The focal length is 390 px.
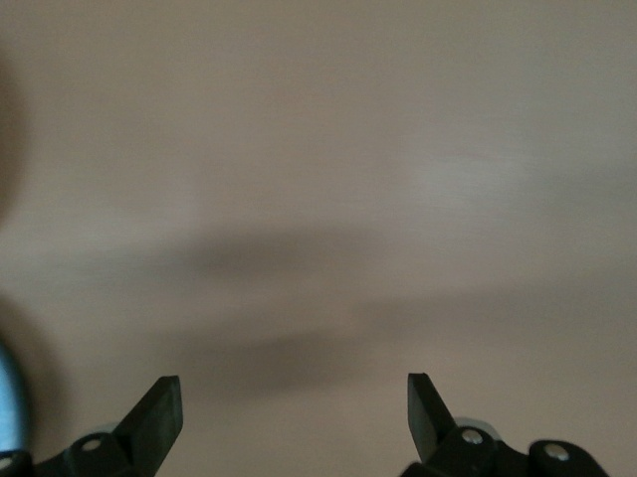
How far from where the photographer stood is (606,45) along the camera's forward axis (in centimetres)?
23.6

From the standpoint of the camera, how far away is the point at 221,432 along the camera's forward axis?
0.866 ft

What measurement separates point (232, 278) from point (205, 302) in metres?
0.025

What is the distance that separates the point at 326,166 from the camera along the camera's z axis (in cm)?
25.1

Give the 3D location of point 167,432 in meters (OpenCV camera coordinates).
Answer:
(-0.054, 0.068, 0.135)

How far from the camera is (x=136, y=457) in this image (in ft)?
0.370

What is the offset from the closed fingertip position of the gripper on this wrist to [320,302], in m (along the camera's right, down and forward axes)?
(0.011, -0.018, 0.091)

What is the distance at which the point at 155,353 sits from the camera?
265mm

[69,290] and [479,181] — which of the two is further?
[69,290]

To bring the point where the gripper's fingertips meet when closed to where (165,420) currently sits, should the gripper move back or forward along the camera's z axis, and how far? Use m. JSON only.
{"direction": "back", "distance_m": 0.031}

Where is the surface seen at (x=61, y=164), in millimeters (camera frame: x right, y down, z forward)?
(-180, -53, 264)

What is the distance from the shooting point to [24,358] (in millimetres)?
269

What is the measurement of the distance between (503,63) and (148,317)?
0.942 feet

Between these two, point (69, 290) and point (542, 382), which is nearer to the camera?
point (542, 382)

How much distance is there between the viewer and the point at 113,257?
265 mm

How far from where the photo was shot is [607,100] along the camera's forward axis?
0.237 meters

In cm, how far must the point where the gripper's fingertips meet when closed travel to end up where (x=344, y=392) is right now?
10.5

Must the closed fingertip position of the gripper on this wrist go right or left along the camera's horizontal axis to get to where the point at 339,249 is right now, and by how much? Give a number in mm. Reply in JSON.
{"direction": "right", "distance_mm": 23}

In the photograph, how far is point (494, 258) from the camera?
24.6cm

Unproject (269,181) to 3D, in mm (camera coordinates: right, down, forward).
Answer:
(-34, -39, 254)

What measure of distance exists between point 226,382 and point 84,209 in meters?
0.155

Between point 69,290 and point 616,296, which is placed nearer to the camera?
point 616,296

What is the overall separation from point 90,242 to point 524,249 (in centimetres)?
29.0

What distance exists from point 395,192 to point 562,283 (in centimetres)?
12.1

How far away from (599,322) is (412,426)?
0.177 m
